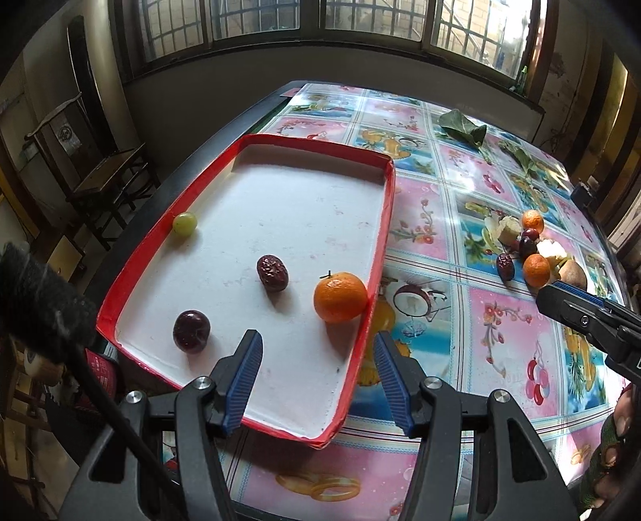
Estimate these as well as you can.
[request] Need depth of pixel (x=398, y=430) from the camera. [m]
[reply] 0.136 m
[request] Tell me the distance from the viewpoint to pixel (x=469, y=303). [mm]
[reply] 191 mm
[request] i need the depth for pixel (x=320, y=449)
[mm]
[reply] 129 mm
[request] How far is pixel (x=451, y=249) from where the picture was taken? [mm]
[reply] 226 mm
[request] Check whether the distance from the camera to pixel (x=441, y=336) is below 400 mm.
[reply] yes
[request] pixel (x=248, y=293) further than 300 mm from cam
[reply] no
